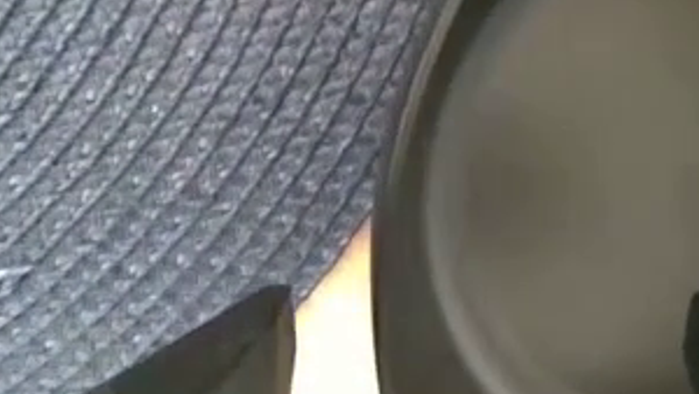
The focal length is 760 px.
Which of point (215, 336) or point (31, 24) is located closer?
point (215, 336)

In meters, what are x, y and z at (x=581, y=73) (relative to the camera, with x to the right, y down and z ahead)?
(0.044, -0.023, 0.139)

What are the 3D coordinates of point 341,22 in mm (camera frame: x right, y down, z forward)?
(-1, -29, 128)

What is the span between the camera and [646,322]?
0.15 meters

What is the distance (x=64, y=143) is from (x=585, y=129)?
0.09 meters

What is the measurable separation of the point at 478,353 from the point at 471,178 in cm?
3.5

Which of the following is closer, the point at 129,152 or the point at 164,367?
the point at 164,367

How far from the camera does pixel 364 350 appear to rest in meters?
0.14

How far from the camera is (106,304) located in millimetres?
130

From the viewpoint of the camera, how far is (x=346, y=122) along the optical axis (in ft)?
0.43

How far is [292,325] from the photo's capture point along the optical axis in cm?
10.3

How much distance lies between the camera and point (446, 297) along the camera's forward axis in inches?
5.62

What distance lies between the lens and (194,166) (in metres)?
0.13

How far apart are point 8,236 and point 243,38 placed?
0.164 feet

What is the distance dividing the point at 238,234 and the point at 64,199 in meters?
0.03

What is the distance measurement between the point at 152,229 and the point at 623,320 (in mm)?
93

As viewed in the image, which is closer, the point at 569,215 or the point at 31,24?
the point at 31,24

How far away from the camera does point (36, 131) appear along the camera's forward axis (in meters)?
0.13

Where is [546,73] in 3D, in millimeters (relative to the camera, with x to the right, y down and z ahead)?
(37, -23, 138)

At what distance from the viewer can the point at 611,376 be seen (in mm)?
152

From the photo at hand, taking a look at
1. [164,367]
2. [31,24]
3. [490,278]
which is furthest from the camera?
[490,278]

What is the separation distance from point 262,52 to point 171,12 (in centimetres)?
1.5

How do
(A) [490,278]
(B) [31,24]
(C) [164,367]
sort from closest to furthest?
(C) [164,367], (B) [31,24], (A) [490,278]
